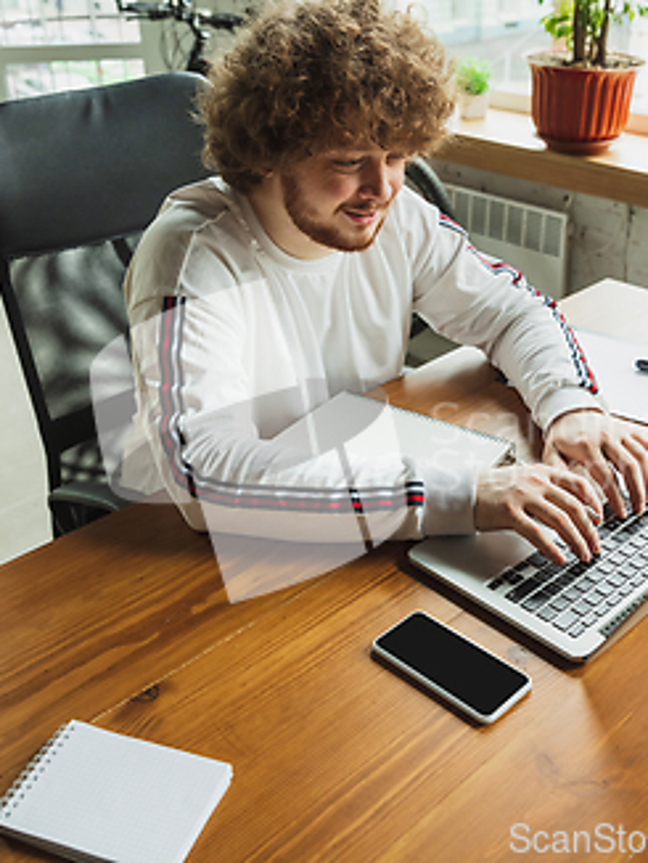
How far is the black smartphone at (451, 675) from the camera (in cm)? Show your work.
Opposite edges: (389, 628), (513, 707)
True size across the line of sight ≈ 13.2 cm
Size in the image = sqrt((513 - 389)^2 + (707 - 628)^2) = 147 px
Focal length ≈ 880 px
Distance = focal length * true size / size in the image = 880 * 13.2 / 147 = 79.0 cm
